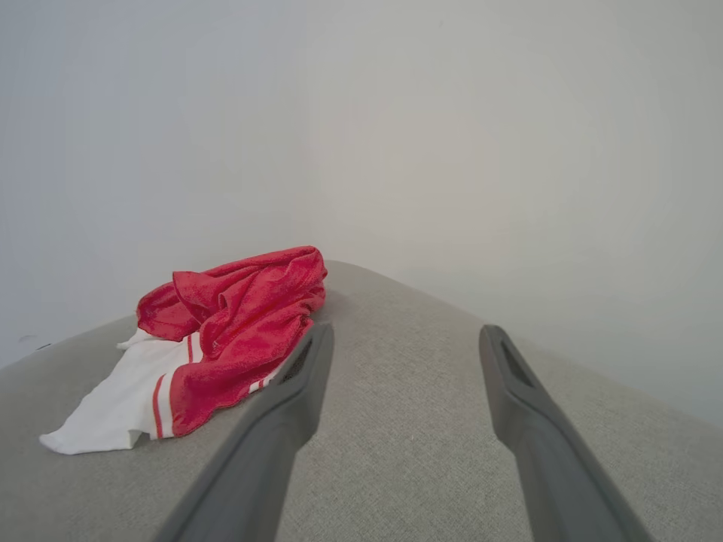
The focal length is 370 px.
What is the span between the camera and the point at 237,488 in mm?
65

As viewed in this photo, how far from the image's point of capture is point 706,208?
380 millimetres

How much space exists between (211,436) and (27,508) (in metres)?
0.129

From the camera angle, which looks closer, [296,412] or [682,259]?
[296,412]

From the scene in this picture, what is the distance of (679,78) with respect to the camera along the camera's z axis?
365 mm

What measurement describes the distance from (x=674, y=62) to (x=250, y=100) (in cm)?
69.1

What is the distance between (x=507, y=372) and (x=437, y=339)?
1.070 feet

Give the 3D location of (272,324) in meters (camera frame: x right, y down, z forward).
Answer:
(-0.084, 0.051, 0.363)

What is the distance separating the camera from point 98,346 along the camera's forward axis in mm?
445

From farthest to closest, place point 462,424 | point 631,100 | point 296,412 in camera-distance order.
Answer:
1. point 631,100
2. point 462,424
3. point 296,412

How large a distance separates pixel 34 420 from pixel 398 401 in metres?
0.325

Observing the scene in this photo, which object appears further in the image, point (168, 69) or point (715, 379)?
point (168, 69)

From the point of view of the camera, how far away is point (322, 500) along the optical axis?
24.1 centimetres

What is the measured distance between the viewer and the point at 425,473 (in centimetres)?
25.0

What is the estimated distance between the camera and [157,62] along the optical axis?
0.758 metres

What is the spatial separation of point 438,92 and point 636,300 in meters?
0.434

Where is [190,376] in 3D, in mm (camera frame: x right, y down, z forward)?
(-135, 84, 310)

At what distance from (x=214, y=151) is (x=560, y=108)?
632mm

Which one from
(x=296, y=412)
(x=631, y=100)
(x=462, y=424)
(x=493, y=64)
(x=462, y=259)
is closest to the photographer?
(x=296, y=412)

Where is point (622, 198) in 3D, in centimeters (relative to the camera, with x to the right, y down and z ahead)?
(33.7, -9.4, 44.7)

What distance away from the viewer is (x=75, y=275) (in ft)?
3.091

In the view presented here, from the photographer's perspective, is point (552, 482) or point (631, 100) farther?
point (631, 100)

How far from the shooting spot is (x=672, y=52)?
363 millimetres
